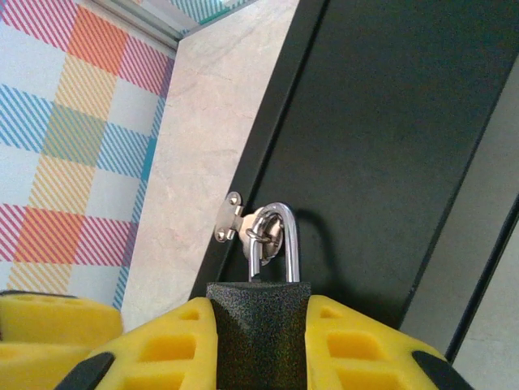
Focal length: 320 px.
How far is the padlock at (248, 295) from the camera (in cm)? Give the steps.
Actual span: about 2.7 cm
Endpoints: (206, 295), (310, 295)
Span in pixels = 310 - 206 = 104 px
Depth = focal length * actual span / span in pixels = 320 * 2.7 / 104 = 8.3 cm
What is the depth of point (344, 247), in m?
0.104
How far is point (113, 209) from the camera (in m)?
0.600
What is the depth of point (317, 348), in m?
0.065
